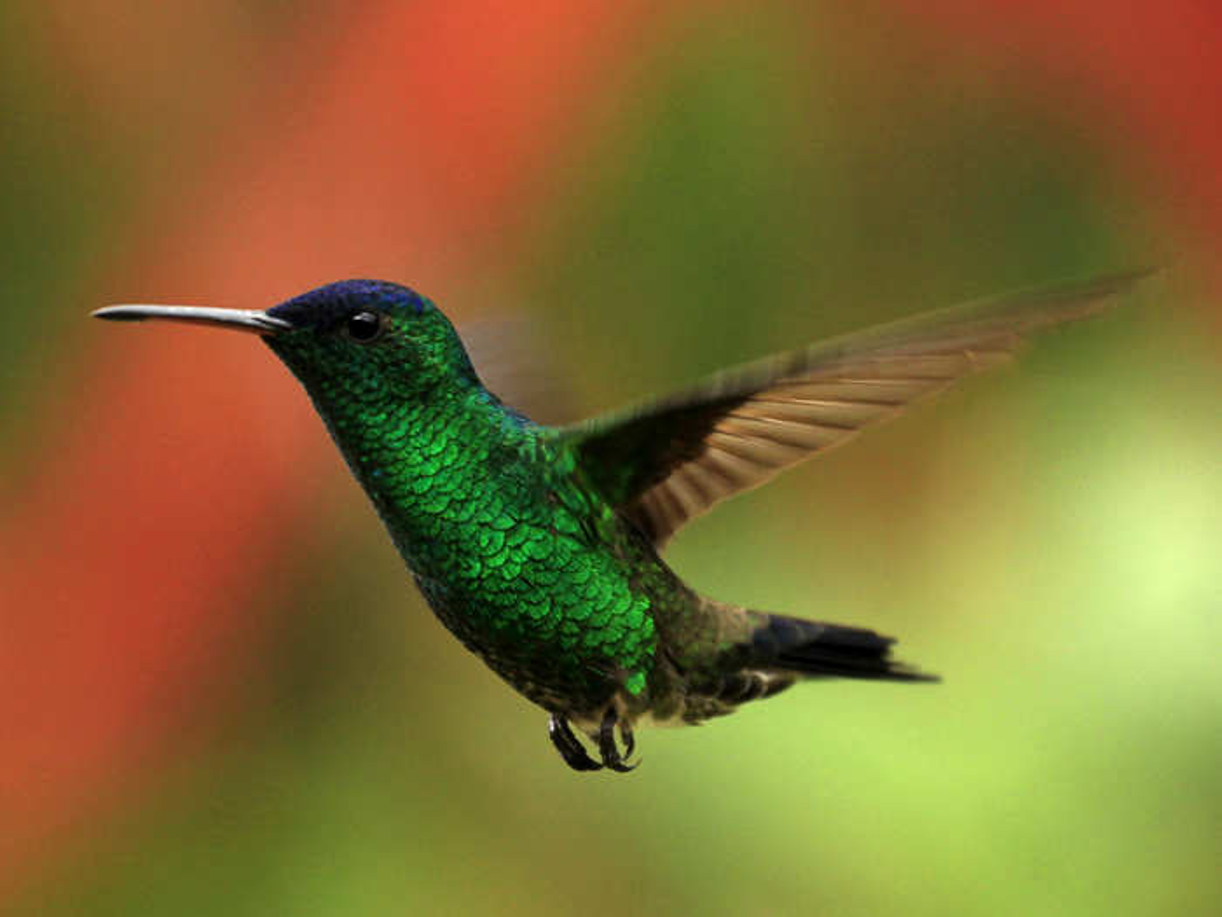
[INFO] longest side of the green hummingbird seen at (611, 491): 99 millimetres.
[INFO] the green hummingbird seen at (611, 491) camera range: 251 millimetres.
